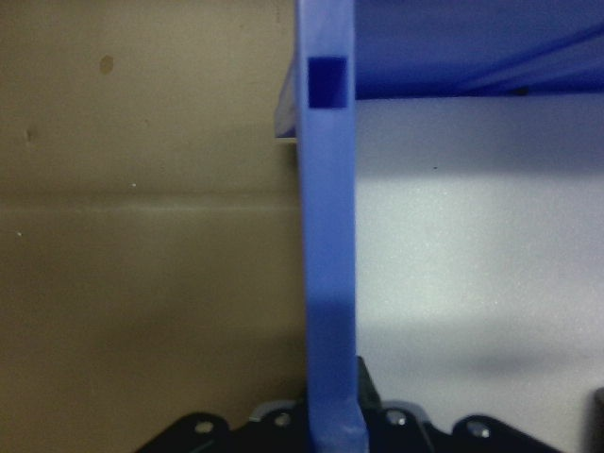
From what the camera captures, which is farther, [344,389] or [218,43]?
[218,43]

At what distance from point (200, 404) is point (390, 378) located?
0.395ft

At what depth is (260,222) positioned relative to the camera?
0.261 metres

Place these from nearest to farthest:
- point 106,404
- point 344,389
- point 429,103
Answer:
point 344,389, point 429,103, point 106,404

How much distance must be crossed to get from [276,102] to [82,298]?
6.48 inches

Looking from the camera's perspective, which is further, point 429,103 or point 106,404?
point 106,404

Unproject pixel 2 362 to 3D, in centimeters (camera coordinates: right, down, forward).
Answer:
(-18.5, 8.4, 26.4)

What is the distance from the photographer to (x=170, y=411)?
0.276 m

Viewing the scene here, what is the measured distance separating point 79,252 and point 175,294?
6.1cm

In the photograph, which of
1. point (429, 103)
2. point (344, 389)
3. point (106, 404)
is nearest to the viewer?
point (344, 389)

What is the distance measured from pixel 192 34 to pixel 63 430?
0.836 feet

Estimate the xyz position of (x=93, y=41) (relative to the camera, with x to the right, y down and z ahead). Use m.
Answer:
(-0.118, -0.103, 0.242)

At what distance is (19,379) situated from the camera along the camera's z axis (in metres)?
0.267

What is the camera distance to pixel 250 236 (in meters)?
0.263

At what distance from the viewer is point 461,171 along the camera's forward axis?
9.56 inches

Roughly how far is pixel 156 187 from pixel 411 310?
16.5 centimetres

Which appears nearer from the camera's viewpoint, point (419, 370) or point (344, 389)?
point (344, 389)

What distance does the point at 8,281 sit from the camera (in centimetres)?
25.8

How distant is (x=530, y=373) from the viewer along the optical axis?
0.843 feet

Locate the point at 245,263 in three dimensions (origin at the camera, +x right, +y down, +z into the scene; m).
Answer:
(-0.036, 0.023, 0.265)

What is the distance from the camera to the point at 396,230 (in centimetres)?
24.5

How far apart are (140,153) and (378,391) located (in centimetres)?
19.2

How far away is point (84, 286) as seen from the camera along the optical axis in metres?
0.261
